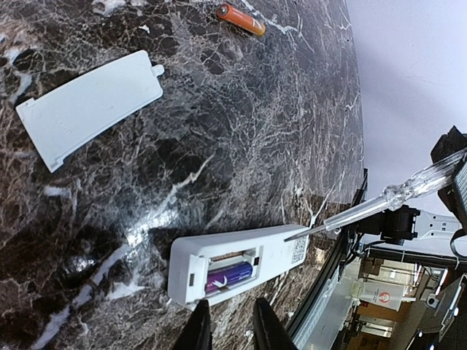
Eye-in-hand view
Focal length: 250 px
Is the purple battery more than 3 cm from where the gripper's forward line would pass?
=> Nope.
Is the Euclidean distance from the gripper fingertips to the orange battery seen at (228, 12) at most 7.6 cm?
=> Nope.
